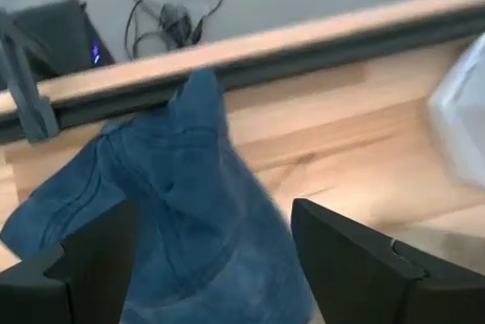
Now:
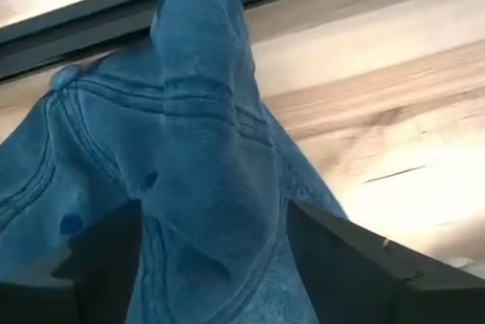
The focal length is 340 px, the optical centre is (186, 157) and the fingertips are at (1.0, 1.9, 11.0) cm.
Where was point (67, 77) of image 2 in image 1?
[113, 127]
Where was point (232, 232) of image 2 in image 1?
[219, 215]
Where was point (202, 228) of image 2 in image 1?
[203, 213]
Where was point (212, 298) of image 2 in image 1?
[211, 246]
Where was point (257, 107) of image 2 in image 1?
[231, 149]
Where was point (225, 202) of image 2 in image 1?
[215, 198]
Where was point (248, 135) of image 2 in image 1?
[228, 163]
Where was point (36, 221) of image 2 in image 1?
[90, 214]
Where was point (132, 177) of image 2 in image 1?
[158, 186]
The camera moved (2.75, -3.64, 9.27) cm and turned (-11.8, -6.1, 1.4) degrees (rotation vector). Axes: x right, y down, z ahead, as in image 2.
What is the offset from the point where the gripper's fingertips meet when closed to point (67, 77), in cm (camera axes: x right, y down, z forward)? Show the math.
In image 1: (113, 127)
Lens distortion: small
Without the rotation = (113, 127) rotated by (11.8, 6.1, -1.4) degrees = (147, 57)
Shift in x = 147 − 67 = 80 px
Pixels from centre = 147 − 186 = -39 px
Depth = (focal length × move right − pixels from centre × move ahead) / shift = (340 × 2.75 − (-39) × 9.27) / 80 = (935 − (-361.53)) / 80 = 1296.53 / 80 = 16.2 cm
Right of the camera = (x − centre x) × depth / focal length = (67 − 186) × 16.2 / 340 = -5.7 cm
Down from the camera = (y − centre y) × depth / focal length = (77 − 157) × 16.2 / 340 = -3.8 cm
From the fingertips = (right, down, depth) − fingertips = (-5.7, -3.8, 16.2) − (1.0, 1.9, 11.0) = (-6.7, -5.7, 5.2) cm
Would closing now pinch that exact spot? no
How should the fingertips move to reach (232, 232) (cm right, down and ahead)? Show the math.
In image 1: (219, 215)
Lens distortion: small
Without the rotation = (219, 215) rotated by (11.8, 6.1, -1.4) degrees = (256, 143)
Shift in y = 143 − 232 = -89 px
Pixels from centre = 143 − 157 = -14 px
Depth = (focal length × move down − pixels from centre × move ahead) / shift = (340 × (-3.64) − (-14) × 9.27) / (-89) = (-1237.6 − (-129.78)) / (-89) = -1107.82 / (-89) = 12.4 cm
Right of the camera = (x − centre x) × depth / focal length = (232 − 186) × 12.4 / 340 = 1.7 cm
Down from the camera = (y − centre y) × depth / focal length = (232 − 157) × 12.4 / 340 = 2.7 cm
From the fingertips = (right, down, depth) − fingertips = (1.7, 2.7, 12.4) − (1.0, 1.9, 11.0) = (0.7, 0.8, 1.4) cm
Would closing now pinch that exact spot? maybe
